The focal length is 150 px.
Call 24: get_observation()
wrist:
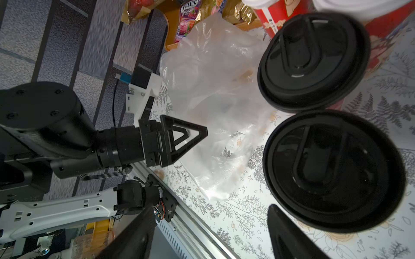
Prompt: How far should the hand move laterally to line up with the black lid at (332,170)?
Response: right: 8.8 cm

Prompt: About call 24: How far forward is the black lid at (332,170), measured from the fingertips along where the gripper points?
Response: roughly 1.9 cm

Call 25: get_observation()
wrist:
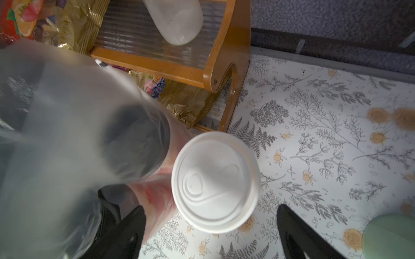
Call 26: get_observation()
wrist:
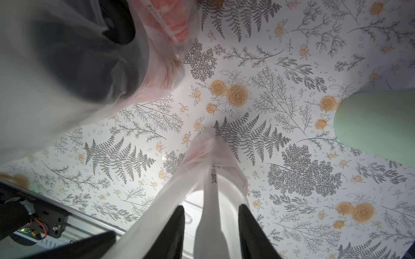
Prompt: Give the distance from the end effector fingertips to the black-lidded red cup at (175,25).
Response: roughly 21.8 cm

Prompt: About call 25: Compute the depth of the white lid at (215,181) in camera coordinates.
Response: roughly 13.1 cm

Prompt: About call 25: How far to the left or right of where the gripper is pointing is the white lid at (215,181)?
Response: right: 0.5 cm

